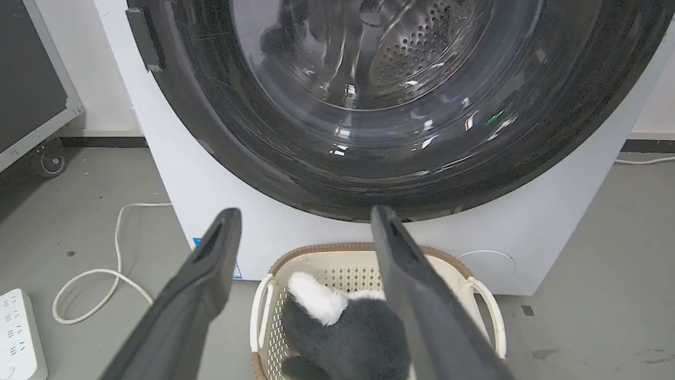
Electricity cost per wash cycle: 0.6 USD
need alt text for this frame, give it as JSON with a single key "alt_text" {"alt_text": "Gripper above a basket holding a dark grey and white fluffy item, in front of a white front-loading washing machine"}
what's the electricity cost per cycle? 0.6 USD
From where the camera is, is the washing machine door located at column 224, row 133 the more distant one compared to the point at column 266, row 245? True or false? False.
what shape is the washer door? The washer door is round.
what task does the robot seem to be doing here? Probably handling laundry at a washer
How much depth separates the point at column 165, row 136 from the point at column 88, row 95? Approx. 22.1 inches.
